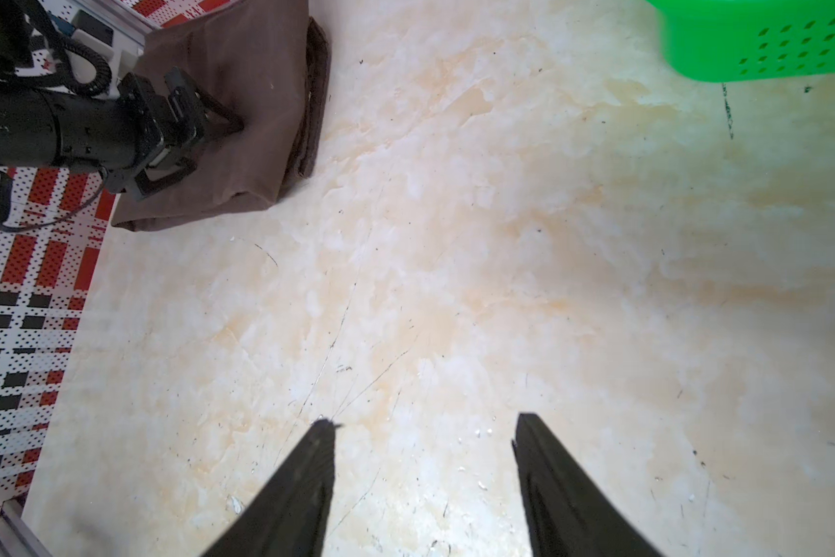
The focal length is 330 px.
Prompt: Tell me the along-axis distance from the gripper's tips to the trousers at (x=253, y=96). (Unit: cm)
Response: 34.0

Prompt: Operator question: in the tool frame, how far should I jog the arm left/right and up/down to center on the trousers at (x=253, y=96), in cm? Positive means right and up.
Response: (-18.8, 7.5)

